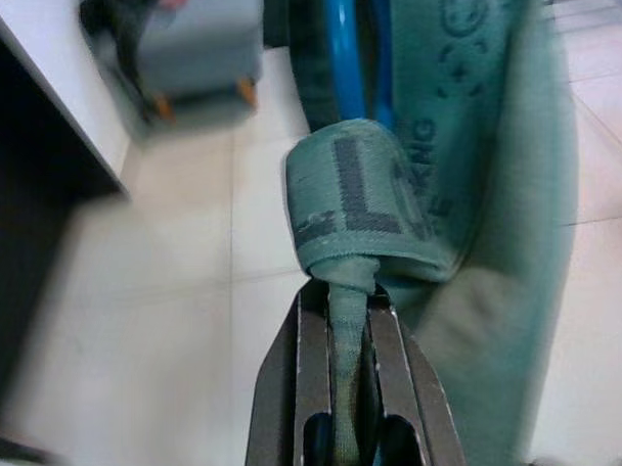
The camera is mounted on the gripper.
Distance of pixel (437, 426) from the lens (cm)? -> approx. 6.8 cm
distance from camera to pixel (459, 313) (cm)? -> approx. 11.0 cm
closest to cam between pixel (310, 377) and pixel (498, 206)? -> pixel (310, 377)
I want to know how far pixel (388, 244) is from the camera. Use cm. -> approx. 9.4 cm
